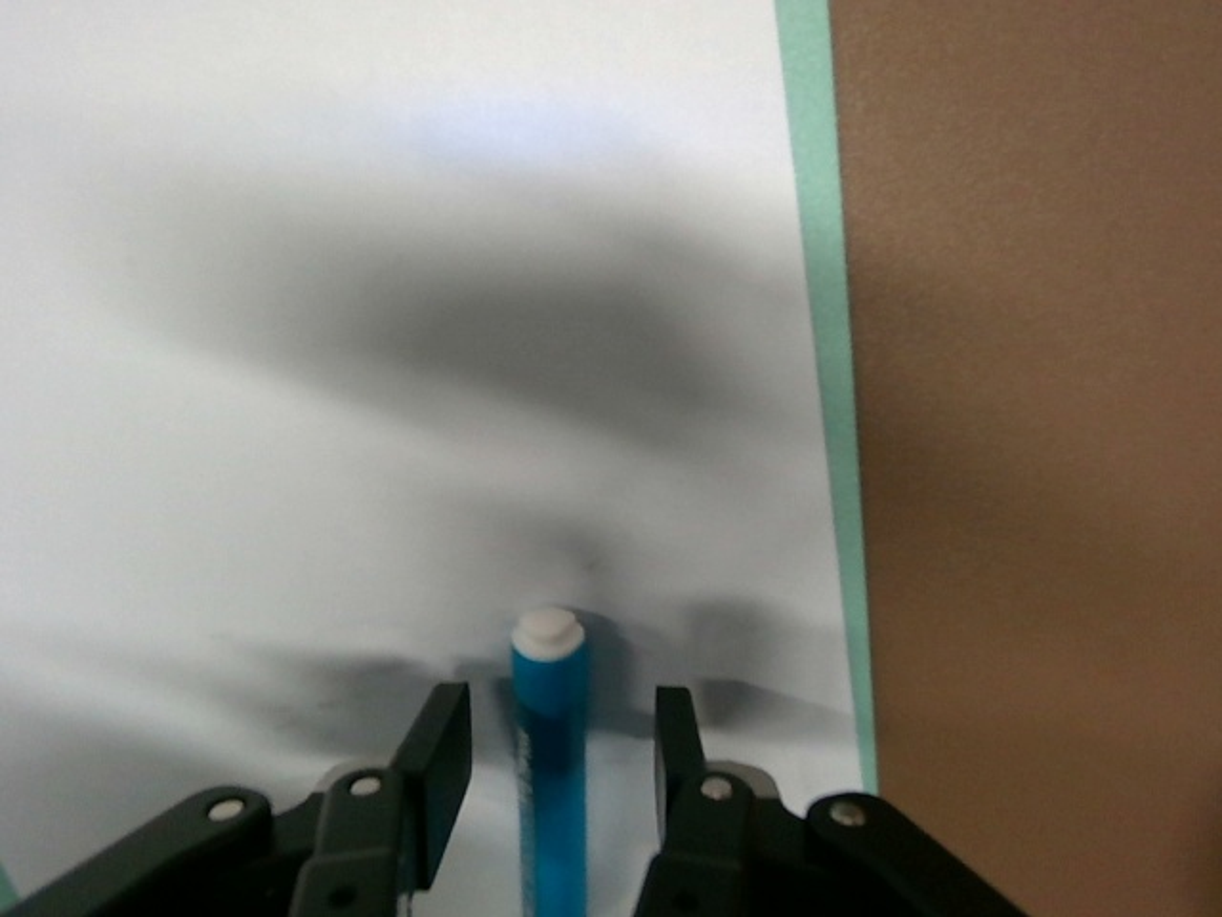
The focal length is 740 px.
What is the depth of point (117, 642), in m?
0.162
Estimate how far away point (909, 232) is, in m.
0.141
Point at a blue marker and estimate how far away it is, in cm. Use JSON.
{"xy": [548, 639], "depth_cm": 15.3}
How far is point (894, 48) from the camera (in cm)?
13.1
